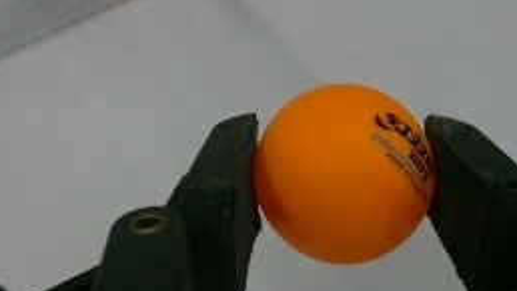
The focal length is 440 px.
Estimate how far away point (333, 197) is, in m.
0.071
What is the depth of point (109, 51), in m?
0.240
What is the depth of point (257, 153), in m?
0.085
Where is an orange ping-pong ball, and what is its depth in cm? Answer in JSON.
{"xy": [343, 173], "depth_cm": 7.0}
